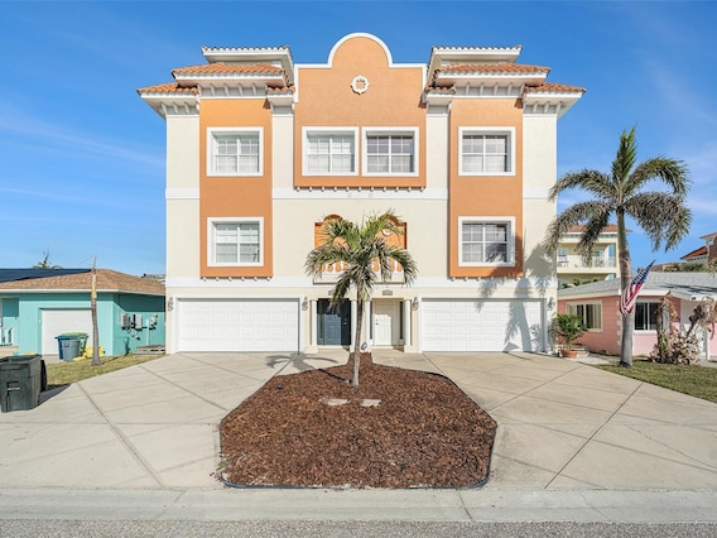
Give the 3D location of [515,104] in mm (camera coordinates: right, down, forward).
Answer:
(6375, -6683, 15258)

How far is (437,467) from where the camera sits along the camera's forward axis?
5083 millimetres

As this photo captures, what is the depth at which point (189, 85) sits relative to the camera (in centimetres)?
1551

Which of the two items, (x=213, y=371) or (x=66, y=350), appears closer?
(x=213, y=371)

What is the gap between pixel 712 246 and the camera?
4334cm

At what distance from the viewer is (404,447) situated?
5.66 metres

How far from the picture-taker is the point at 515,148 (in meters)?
15.1

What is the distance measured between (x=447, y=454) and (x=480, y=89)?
14428 mm

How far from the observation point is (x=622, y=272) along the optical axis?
530 inches

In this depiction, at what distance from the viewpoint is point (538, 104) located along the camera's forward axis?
596 inches

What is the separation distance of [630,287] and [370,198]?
31.6ft

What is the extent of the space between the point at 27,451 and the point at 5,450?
15.1 inches

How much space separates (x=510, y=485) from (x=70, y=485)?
5.62 meters

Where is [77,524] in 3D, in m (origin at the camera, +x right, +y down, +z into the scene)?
(-3.00, 2.73, 4.06)

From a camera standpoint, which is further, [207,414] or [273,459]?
[207,414]

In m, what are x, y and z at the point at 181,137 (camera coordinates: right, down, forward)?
(-7.22, -5.38, 15.43)

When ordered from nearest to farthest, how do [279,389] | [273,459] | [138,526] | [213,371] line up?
[138,526] < [273,459] < [279,389] < [213,371]

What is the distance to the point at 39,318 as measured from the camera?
55.1ft

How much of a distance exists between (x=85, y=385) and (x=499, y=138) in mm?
16523

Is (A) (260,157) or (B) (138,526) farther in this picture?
(A) (260,157)

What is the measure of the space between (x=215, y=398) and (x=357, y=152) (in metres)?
10.7

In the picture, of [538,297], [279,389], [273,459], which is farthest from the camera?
[538,297]

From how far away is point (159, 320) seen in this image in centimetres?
2025
